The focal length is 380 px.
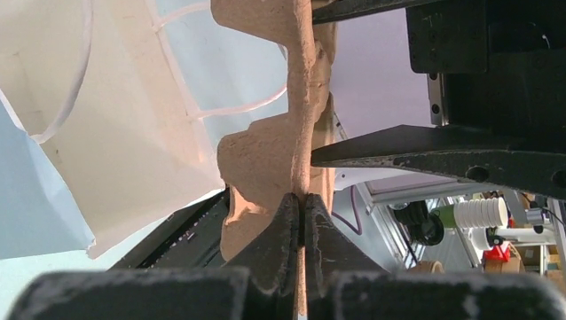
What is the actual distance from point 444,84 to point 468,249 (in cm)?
141.3

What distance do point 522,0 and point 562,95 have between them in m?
0.045

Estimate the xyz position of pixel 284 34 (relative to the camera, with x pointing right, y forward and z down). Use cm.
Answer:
(0.1, 14.1, -4.7)

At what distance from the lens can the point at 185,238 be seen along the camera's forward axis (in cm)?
57.4

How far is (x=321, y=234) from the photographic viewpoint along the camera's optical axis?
0.099m

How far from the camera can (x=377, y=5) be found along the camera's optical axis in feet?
0.507

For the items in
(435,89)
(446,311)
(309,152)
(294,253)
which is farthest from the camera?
(435,89)

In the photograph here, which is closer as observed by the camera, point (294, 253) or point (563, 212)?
point (294, 253)

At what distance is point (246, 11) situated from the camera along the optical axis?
0.493 feet

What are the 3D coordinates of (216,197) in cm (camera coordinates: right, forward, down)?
(-10.7, 63.1, 6.1)

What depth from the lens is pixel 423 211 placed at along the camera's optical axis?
3.481 feet

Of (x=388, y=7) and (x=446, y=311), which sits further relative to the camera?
(x=388, y=7)

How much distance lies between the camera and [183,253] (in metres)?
0.566

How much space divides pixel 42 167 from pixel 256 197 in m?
0.138

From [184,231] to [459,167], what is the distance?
479 mm

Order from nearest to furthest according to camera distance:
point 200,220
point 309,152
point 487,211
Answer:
point 309,152, point 200,220, point 487,211

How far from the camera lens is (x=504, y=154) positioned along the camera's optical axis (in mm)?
155

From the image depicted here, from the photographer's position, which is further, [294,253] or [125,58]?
[125,58]

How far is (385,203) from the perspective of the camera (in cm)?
97.1

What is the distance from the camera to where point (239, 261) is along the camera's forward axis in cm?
8.3

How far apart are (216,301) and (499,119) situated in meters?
0.182

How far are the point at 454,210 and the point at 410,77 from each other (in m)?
0.592

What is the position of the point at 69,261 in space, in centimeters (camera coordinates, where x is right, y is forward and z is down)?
(-24.7, 45.8, 11.8)
